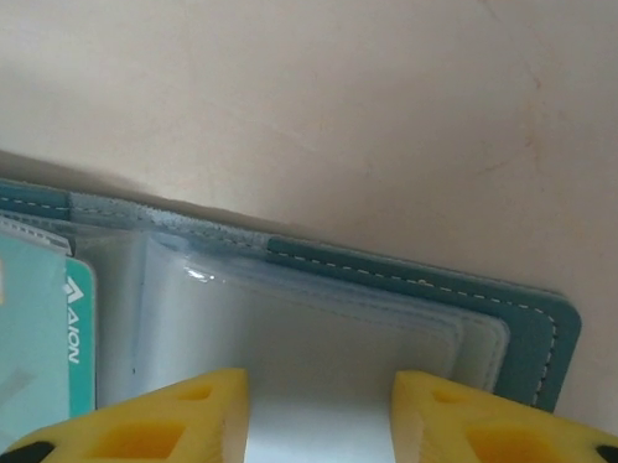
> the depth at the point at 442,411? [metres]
0.074 metres
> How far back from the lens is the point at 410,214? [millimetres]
88 millimetres
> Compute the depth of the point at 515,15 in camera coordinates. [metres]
0.074 metres
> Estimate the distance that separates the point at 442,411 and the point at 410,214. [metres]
0.033 metres
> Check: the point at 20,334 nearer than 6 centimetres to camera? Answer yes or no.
no
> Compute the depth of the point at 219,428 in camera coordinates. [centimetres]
7.1 centimetres
